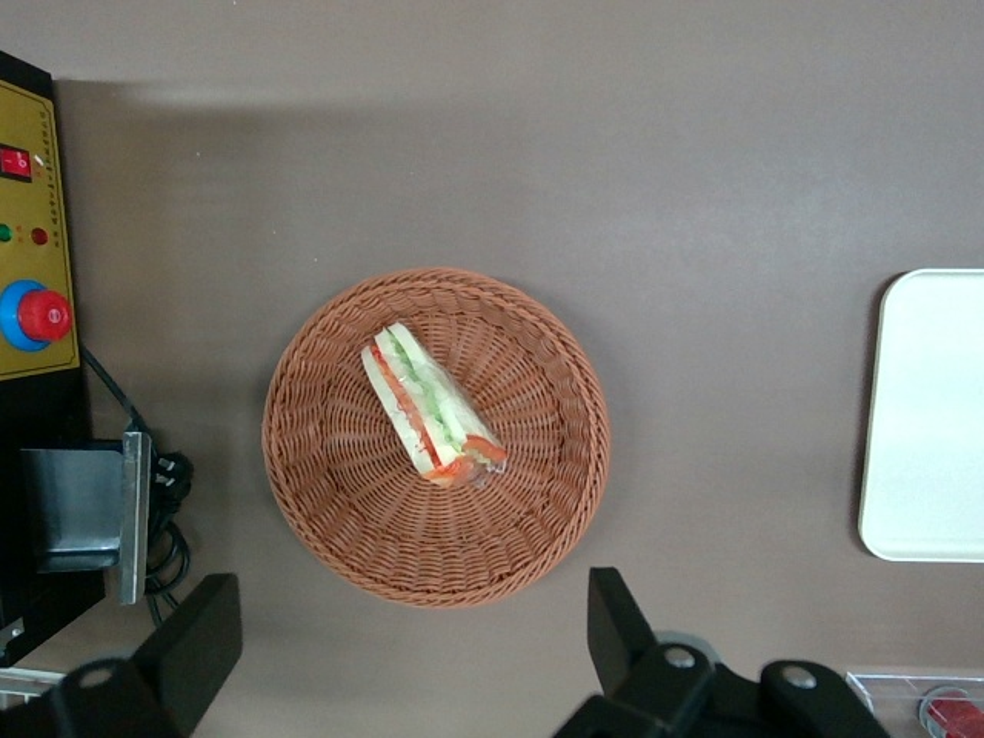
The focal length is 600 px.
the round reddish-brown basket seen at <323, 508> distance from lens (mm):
539
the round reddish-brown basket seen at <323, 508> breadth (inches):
11.5
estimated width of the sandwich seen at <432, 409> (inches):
2.2
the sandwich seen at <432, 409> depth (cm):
44.5
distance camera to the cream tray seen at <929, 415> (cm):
53.2
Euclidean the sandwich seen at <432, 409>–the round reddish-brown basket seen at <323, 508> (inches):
6.8
